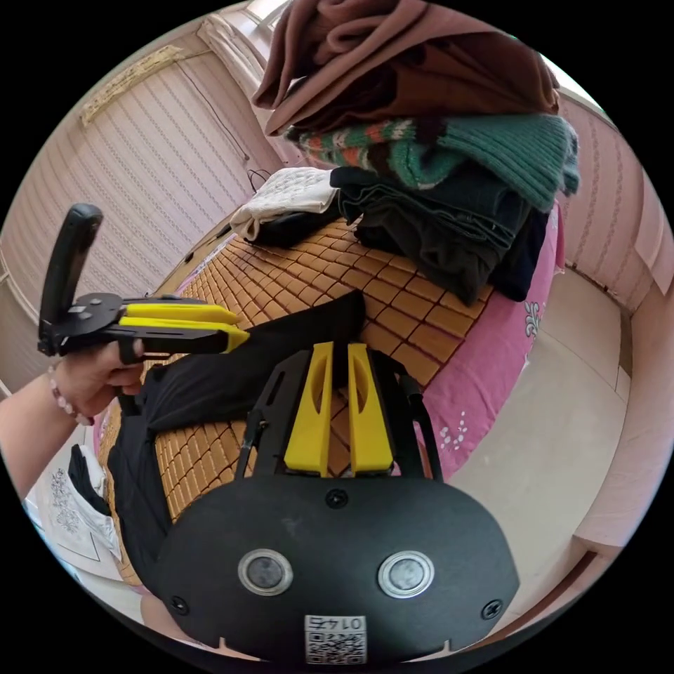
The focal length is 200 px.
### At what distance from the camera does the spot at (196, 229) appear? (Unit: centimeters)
114.0 centimeters

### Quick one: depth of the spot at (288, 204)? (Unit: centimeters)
32.5 centimeters

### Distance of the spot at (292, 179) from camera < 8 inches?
no

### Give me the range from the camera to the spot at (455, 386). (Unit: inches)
5.4 inches

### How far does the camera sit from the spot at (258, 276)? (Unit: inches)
14.1 inches

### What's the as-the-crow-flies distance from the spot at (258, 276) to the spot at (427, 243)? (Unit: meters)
0.316 meters

